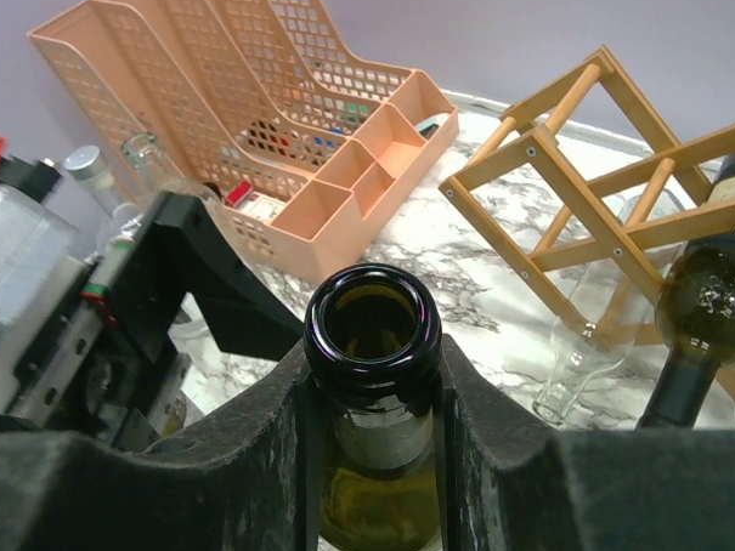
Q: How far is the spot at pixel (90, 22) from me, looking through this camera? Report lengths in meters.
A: The depth is 0.612m.
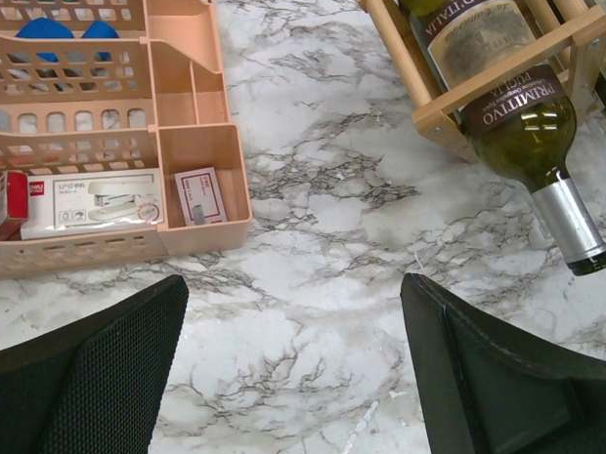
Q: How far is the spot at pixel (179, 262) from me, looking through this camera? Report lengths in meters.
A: The depth is 0.390m.
